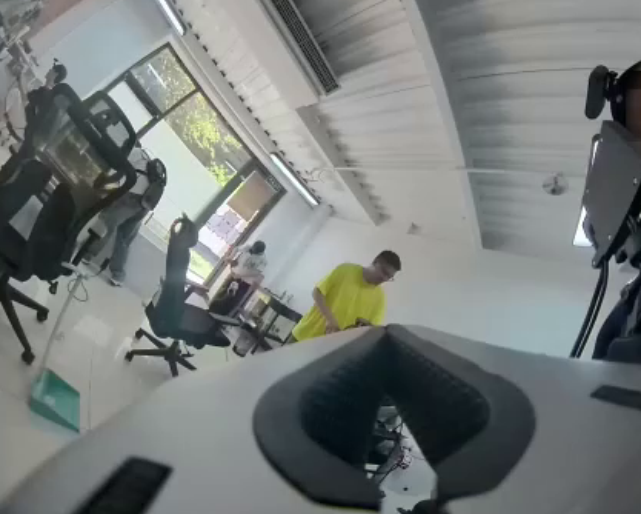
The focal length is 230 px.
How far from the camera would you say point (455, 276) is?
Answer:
4.06 m
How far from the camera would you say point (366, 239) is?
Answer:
5.82 m
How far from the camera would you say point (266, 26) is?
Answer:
2.07 m
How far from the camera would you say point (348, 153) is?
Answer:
4.19 m
